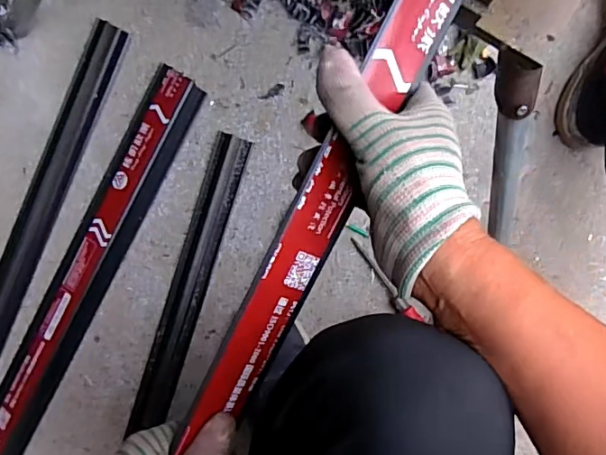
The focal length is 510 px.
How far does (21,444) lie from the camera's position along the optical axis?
706 millimetres

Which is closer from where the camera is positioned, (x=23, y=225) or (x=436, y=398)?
(x=436, y=398)

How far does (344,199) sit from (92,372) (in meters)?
0.543

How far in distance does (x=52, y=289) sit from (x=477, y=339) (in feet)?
1.992

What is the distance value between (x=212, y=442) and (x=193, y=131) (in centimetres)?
44.6

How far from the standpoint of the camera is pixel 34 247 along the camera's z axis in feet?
2.267

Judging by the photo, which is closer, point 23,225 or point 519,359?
point 519,359

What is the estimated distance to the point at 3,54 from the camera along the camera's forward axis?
26.78 inches

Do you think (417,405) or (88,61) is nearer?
(417,405)

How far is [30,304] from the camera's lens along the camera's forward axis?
2.275ft

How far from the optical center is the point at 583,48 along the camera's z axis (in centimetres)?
65.9

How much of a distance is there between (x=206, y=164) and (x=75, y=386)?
1.187 ft

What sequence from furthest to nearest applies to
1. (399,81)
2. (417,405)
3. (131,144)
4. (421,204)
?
(131,144)
(399,81)
(421,204)
(417,405)

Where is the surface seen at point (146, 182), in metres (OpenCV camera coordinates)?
(-0.200, -0.054, 0.670)

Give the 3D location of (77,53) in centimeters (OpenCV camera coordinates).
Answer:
(-28.3, -21.4, 67.8)

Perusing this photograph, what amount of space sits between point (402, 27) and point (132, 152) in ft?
1.454

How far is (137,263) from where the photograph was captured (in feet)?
2.259

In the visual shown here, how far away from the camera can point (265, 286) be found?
33.0cm

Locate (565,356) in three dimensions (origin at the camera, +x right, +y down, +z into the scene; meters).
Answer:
(0.131, 0.064, 0.242)

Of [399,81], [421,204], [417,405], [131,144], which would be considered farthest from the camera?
[131,144]

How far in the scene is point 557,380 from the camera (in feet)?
0.798

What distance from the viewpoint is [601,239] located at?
26.10 inches

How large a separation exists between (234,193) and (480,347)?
1.519 feet
